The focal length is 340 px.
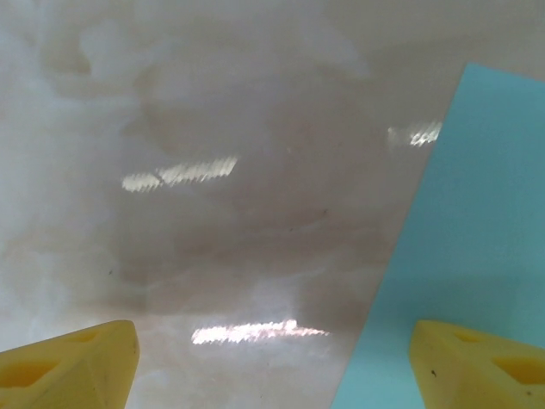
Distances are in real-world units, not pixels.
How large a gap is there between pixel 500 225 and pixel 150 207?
9.0cm

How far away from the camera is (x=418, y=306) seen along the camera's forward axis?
89 mm

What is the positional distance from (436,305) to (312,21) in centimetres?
7.7

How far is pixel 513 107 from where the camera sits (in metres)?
0.075

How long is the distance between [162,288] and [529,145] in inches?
3.97

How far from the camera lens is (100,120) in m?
0.089

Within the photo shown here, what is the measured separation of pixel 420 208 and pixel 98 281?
93 millimetres

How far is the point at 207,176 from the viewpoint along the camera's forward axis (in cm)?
8.9

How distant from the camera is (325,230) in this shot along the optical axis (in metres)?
0.088

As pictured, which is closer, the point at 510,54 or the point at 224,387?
the point at 510,54

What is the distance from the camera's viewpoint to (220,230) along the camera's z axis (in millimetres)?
92

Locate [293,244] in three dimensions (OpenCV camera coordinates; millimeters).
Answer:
(5, 10, 90)

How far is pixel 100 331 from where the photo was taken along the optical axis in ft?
0.267

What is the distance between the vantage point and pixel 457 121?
7.7cm

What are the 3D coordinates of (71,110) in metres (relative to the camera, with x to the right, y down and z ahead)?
(-0.053, -0.025, 0.089)

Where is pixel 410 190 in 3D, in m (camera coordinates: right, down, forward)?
(0.034, -0.003, 0.082)

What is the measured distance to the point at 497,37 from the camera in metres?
0.072

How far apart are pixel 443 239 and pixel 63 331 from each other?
0.384ft

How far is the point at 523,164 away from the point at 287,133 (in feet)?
0.180

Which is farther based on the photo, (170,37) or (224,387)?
(224,387)
